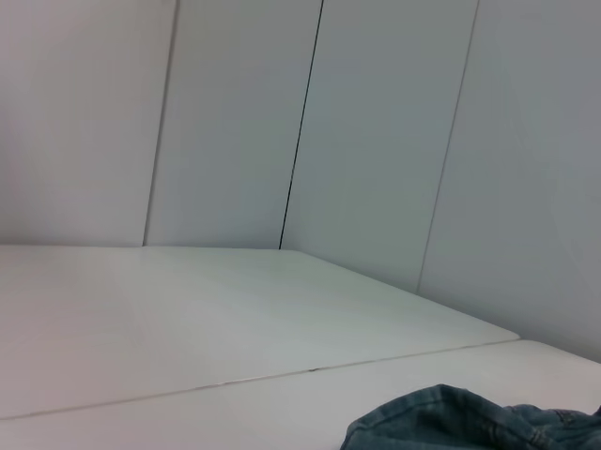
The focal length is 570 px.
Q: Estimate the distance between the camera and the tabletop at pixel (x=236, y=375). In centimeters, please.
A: I'd estimate 57 centimeters.
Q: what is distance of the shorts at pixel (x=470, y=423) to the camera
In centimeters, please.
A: It's 48 centimeters away.
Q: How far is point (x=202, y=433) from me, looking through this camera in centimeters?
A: Point (x=202, y=433) sits about 45 centimeters away.
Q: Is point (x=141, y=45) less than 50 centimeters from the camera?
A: No.
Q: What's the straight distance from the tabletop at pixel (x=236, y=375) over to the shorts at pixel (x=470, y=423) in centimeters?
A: They're about 22 centimeters apart.
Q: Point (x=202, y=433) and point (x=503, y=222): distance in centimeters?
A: Straight line: 74 centimeters.
